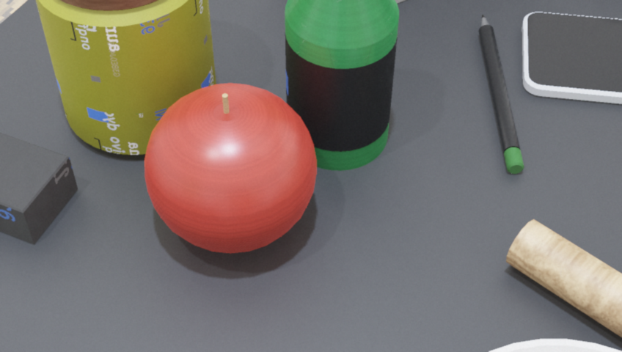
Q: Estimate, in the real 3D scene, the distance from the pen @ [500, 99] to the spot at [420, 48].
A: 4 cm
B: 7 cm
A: B: 7 cm
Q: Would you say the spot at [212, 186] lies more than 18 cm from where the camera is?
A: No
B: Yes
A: B: Yes
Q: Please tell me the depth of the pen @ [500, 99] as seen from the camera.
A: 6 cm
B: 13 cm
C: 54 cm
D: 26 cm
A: C: 54 cm
